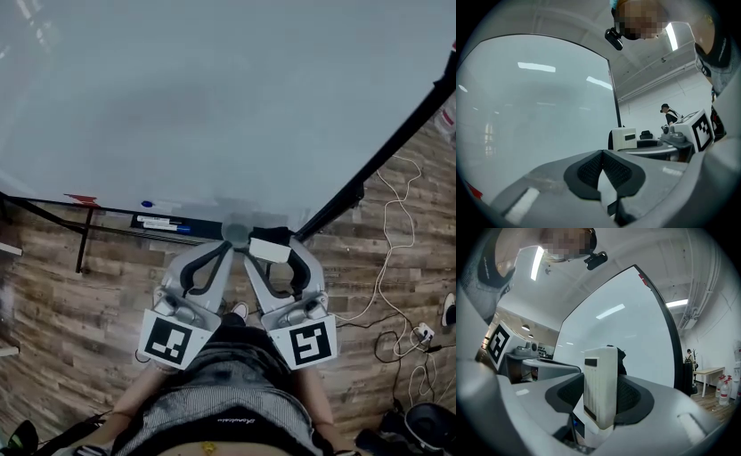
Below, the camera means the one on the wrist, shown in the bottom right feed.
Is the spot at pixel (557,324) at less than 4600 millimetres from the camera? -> yes
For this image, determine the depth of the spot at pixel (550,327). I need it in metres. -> ~2.601 metres
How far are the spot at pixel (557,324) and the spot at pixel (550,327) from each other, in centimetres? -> ~37.3 centimetres
